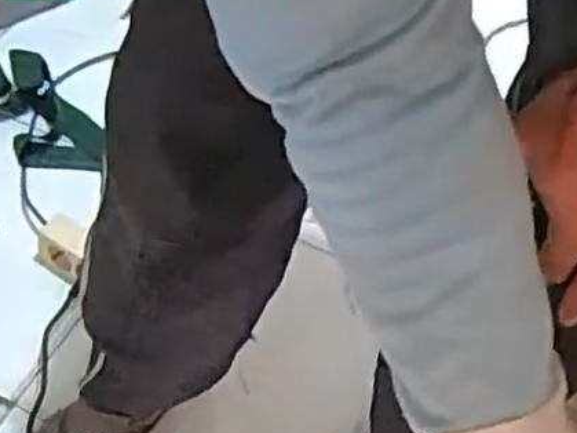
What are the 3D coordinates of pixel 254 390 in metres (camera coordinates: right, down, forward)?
(-0.037, 0.193, 0.973)

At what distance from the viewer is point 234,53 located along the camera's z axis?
407mm

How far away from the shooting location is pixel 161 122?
0.645 metres

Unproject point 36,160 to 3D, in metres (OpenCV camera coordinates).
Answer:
(-0.335, -0.077, 1.156)

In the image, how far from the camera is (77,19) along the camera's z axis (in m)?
1.436

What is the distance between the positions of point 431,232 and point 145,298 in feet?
1.265

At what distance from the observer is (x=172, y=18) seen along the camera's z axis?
2.076 feet

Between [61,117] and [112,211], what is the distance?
0.531 m

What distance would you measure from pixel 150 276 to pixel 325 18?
388mm

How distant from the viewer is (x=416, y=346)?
1.365 feet

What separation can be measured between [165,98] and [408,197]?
280mm

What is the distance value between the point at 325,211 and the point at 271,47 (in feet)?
0.272

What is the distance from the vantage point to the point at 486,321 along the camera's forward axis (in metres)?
0.413

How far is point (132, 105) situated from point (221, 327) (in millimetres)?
246

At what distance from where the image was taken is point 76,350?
947 millimetres

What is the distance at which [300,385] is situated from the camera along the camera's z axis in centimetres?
98.8

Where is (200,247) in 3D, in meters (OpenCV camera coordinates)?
(-0.070, 0.024, 0.703)

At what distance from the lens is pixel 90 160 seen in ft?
3.830
